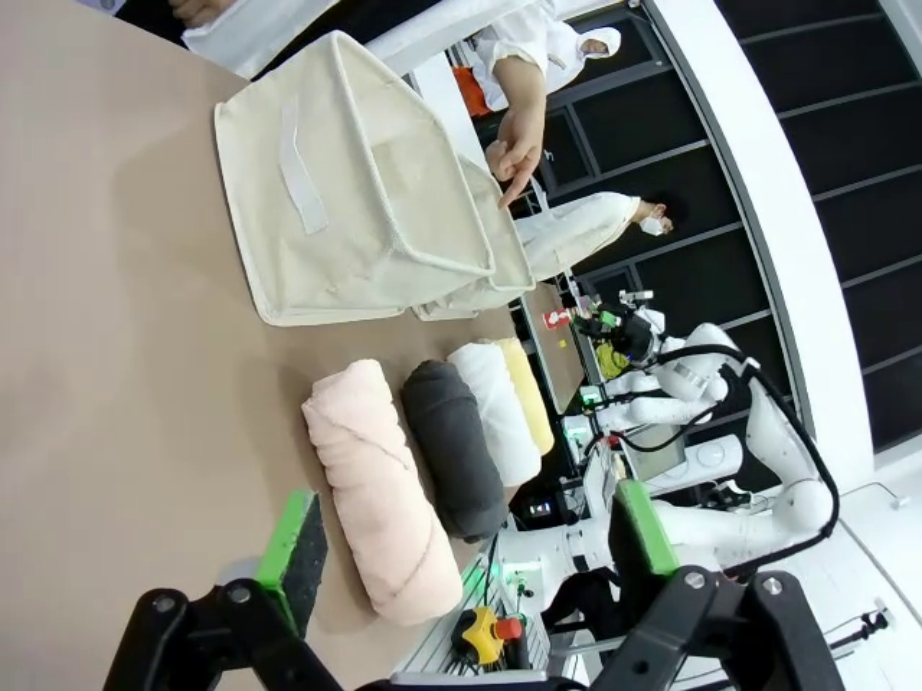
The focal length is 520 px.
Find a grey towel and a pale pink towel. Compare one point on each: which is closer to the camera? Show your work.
Grey towel: pixel (440, 403), depth ~ 55.1 cm
Pale pink towel: pixel (395, 533), depth ~ 37.9 cm
Comparison: 37.9 < 55.1
Closer to the camera: pale pink towel
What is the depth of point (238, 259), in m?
0.389
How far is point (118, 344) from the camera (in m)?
0.262
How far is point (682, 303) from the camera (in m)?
4.303
